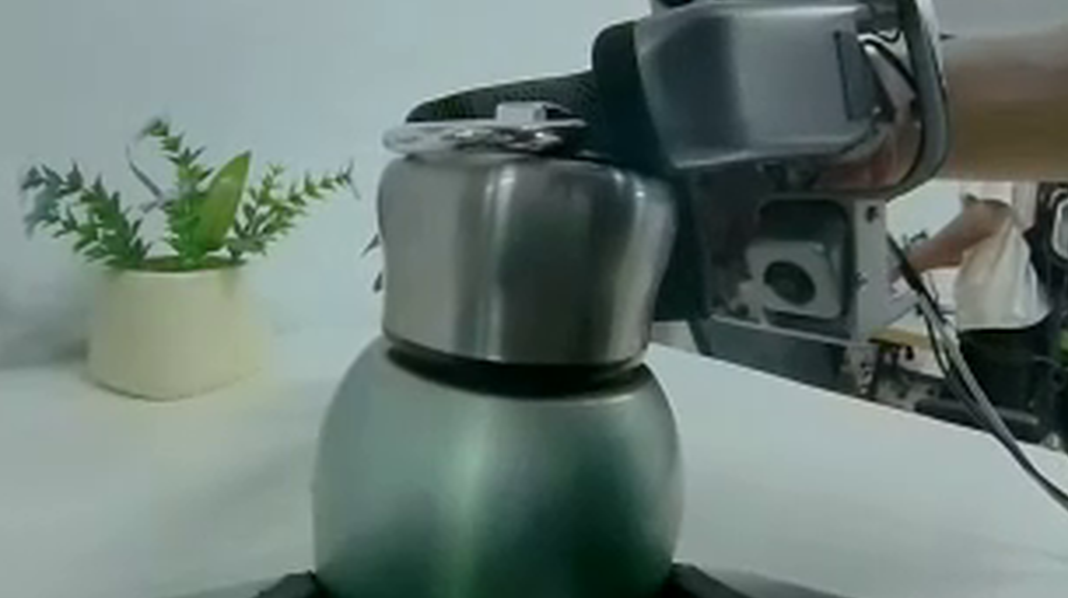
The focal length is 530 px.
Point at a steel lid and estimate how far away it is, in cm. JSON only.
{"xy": [519, 253], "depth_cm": 6.6}
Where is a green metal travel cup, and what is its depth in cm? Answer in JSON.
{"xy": [495, 589], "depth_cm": 6.8}
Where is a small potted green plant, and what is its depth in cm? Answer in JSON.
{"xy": [176, 302], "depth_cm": 28.8}
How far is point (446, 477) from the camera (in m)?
0.068
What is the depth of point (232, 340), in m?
0.321
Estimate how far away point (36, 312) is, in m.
0.313
